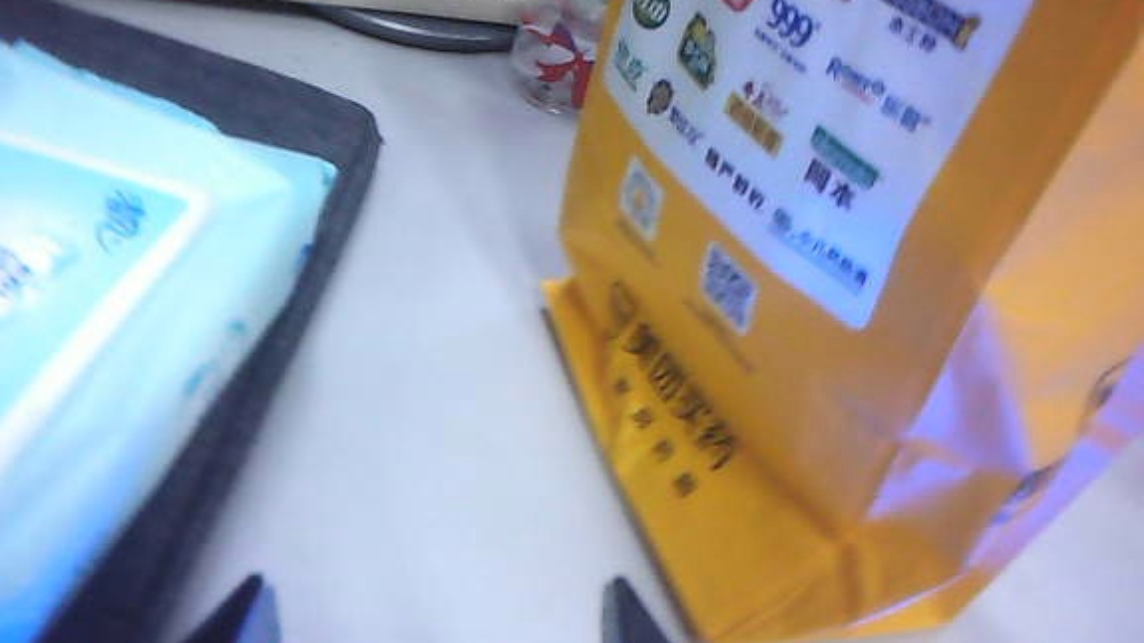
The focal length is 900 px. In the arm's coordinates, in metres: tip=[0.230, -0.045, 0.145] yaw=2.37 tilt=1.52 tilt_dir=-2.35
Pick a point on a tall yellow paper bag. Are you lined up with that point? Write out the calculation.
Tall yellow paper bag: at (822, 215)
Where the gripper would land if lowered straight down: below the image
Offset right in the image ≈ 0.075 m
Offset up in the image ≈ 0.106 m
Image right, in the arm's axes = (cos(yaw), sin(yaw)) = (cos(2.37), sin(2.37)) = (-0.717, 0.697)
Image up, in the arm's axes = (-sin(yaw), cos(yaw)) = (-0.697, -0.717)
Move = offset right × image right + offset up × image up = 0.075 × (-0.717, 0.697) + 0.106 × (-0.697, -0.717) = (-0.128, -0.024) m
Target = tip + move = (0.230, -0.045) + (-0.128, -0.024) = (0.102, -0.069) m
Distance to move = √((-0.128)² + (-0.024)²) = 0.130 m
Lined up (within 0.02 m)? 0.130 ≥ 0.02, so no
